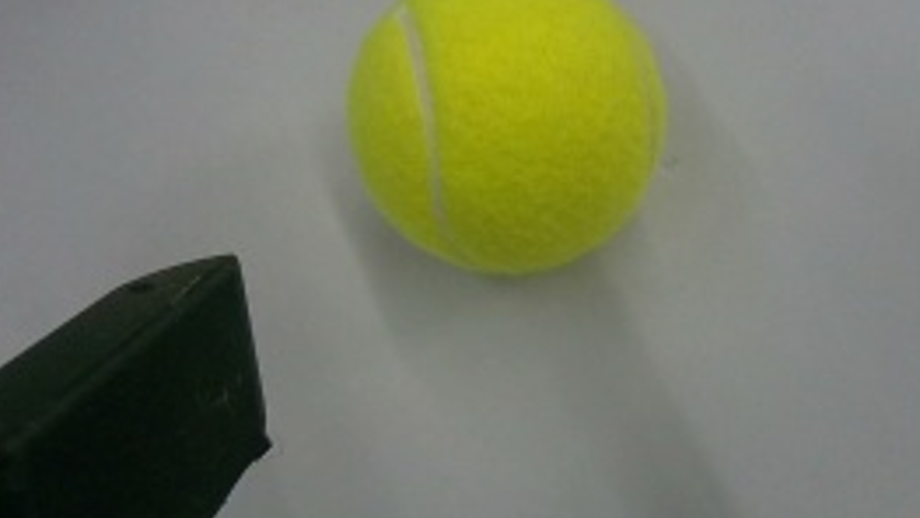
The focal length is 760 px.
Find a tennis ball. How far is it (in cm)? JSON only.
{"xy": [508, 113], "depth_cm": 13.6}
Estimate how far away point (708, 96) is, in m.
0.211
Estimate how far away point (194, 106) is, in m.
0.203
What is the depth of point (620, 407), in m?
0.179
